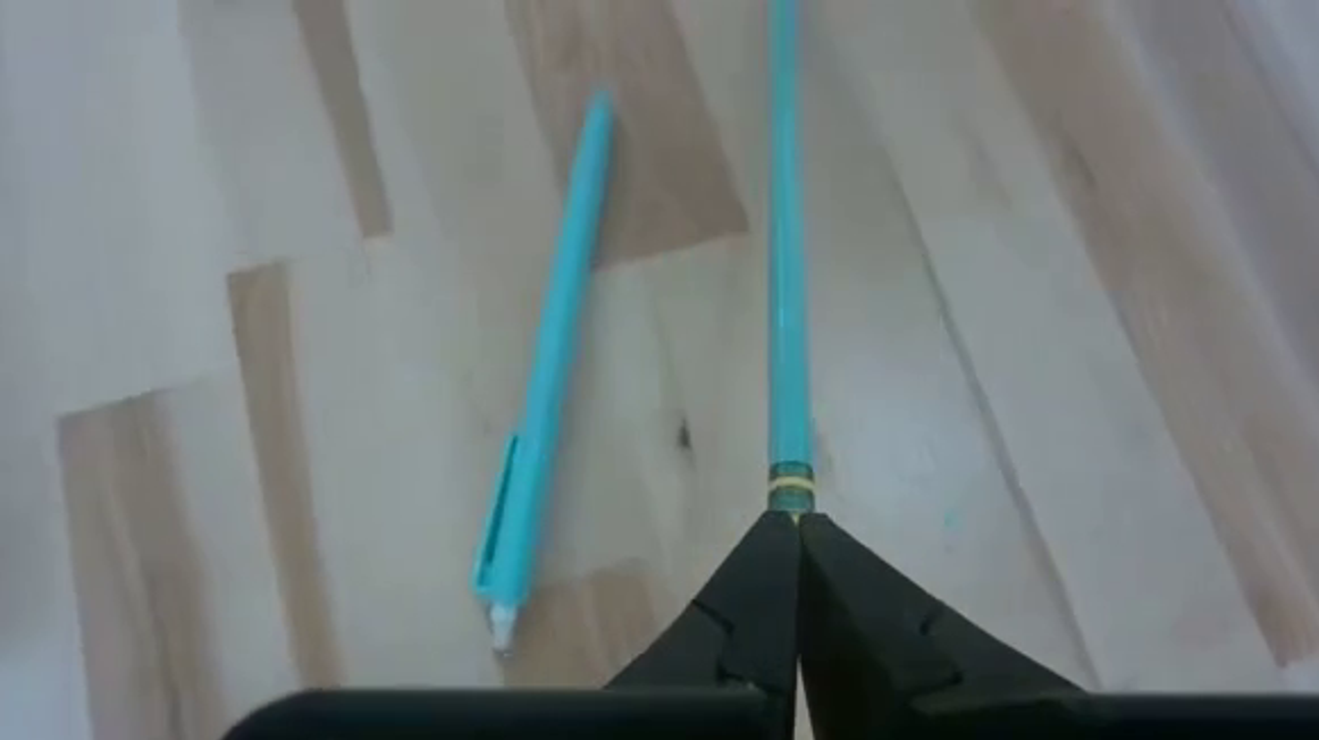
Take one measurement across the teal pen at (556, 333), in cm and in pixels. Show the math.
Real size ≈ 14.3 cm
Edge pixels: (490, 627), (610, 98)
Apparent size = √((610 − 490)² + (627 − 98)²) = 542 px
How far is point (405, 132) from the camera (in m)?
0.200
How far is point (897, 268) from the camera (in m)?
0.198
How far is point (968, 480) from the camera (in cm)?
18.5
